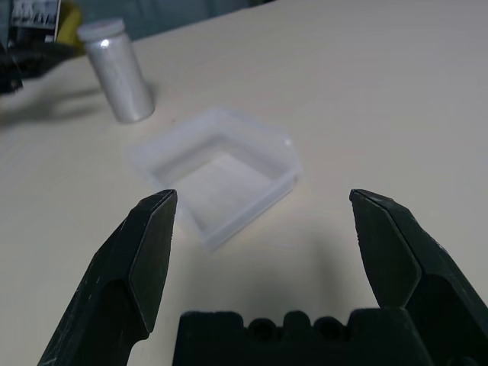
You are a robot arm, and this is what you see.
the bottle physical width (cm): 5
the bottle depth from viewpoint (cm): 33
